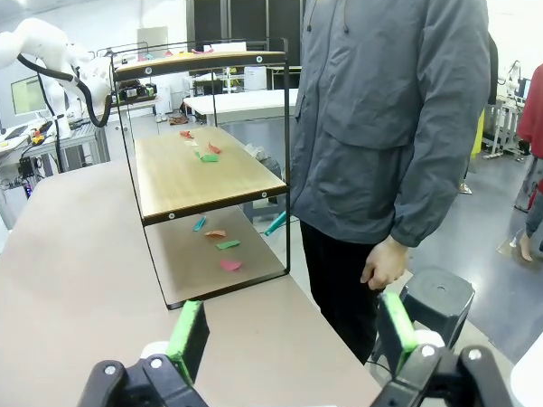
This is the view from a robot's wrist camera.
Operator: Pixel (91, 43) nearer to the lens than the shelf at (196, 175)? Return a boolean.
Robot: False
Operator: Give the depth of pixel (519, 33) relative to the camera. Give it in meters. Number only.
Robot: 3.600
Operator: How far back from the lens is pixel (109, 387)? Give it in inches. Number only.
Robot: 3.1
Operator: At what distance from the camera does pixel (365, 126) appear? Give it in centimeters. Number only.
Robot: 53.5
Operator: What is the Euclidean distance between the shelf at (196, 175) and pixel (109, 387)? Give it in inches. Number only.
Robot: 17.0
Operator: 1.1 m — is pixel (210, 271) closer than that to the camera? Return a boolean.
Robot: True
